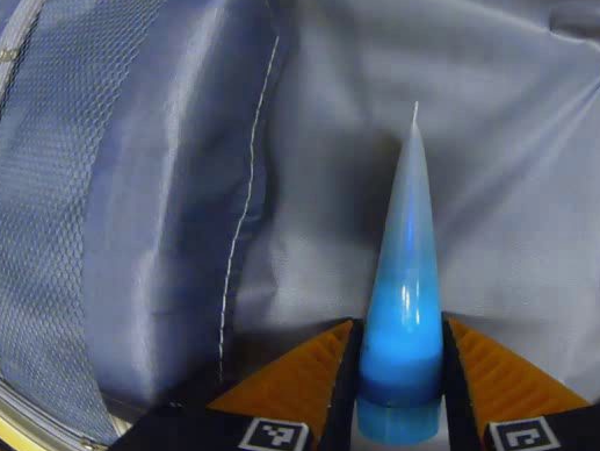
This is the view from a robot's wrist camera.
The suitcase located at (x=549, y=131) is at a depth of 13.7 cm.
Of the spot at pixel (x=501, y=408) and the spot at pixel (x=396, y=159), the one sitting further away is the spot at pixel (x=396, y=159).
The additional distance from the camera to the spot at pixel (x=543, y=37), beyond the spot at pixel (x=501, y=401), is 5.2 cm.
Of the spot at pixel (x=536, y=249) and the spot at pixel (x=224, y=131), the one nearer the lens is the spot at pixel (x=224, y=131).
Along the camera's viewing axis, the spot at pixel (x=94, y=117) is 12.6 cm out.
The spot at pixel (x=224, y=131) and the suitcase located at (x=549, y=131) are 14.3 cm apart.
